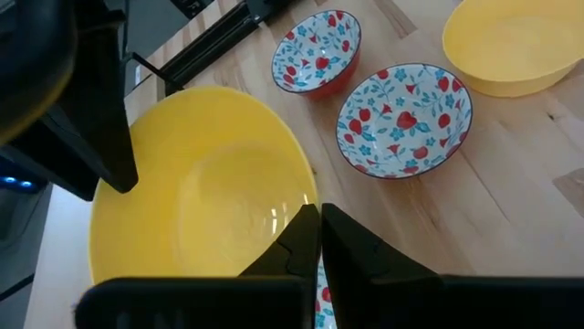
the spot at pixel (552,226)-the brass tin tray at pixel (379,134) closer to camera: not in frame
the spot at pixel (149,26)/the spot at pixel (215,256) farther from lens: the spot at pixel (149,26)
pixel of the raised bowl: (197,186)
